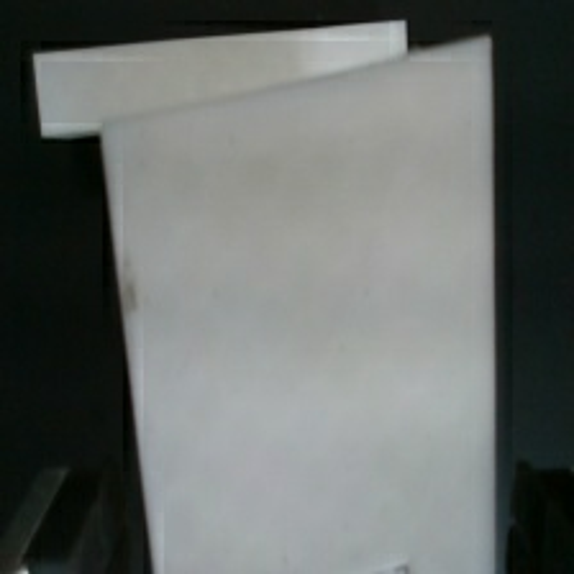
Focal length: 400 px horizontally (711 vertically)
Q: Give me the range from the camera to the spot at pixel column 62, row 303.
a: 45.3 centimeters
b: 21.8 centimeters
A: b
Q: Calculate the distance from the spot at pixel column 39, row 252 to the spot at pixel column 121, row 111.
a: 12.9 centimeters
b: 7.1 centimeters
A: b
Q: Please compute the straight-line distance between the spot at pixel column 62, row 303 and the spot at pixel column 516, row 152.
a: 8.1 centimeters
b: 25.1 centimeters
c: 44.4 centimeters
d: 14.2 centimeters
A: b
Q: Range to the spot at pixel column 226, row 62?
a: 13.3 centimeters
b: 18.8 centimeters
A: b
Q: What distance separates the spot at pixel column 85, row 108 from the camera?
a: 34.9 centimeters
b: 9.6 centimeters
c: 18.3 centimeters
A: c
